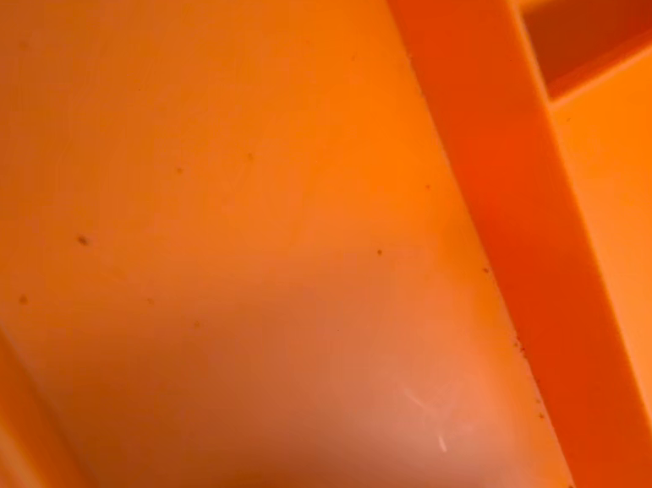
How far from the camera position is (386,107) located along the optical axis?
92 millimetres

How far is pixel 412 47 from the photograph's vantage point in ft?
0.304

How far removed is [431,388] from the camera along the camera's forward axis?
97 millimetres

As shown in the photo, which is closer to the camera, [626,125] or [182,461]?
[182,461]

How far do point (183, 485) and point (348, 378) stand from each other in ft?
0.094

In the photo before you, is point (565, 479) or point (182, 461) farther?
point (565, 479)

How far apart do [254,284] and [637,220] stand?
0.081 m

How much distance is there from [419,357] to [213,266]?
38 millimetres

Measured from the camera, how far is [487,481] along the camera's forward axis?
10.3 cm

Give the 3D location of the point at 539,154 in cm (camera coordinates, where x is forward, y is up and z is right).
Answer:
(8.4, 1.2, 3.2)

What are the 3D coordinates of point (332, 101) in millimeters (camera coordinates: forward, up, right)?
(88, 20, 2)

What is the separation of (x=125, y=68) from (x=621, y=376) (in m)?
0.089

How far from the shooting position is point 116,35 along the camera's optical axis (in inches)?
3.06

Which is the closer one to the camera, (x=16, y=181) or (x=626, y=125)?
(x=16, y=181)

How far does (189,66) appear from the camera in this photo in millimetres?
81

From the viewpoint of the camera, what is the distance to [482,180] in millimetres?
93

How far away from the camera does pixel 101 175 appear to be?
7.6cm

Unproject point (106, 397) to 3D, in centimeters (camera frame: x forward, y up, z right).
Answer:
(7.7, -1.9, -2.9)

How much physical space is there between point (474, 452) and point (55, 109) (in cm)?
8.4

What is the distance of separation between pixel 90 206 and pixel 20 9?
2.2cm

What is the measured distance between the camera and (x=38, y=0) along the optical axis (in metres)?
0.075
